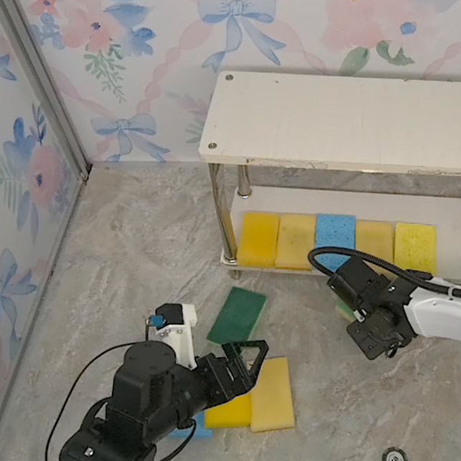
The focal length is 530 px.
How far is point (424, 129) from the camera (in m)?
0.803
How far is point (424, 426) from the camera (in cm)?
86.9
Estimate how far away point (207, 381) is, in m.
0.682
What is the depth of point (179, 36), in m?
1.016
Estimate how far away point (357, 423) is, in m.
0.867
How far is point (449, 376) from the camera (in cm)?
91.9
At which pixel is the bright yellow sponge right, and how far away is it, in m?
(256, 240), 0.981 m
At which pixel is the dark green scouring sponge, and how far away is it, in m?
(241, 309), 0.980 m
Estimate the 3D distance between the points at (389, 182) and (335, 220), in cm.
24.1
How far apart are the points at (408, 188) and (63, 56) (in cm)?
75.9
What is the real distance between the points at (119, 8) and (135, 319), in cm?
57.1
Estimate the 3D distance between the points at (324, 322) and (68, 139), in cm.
70.0
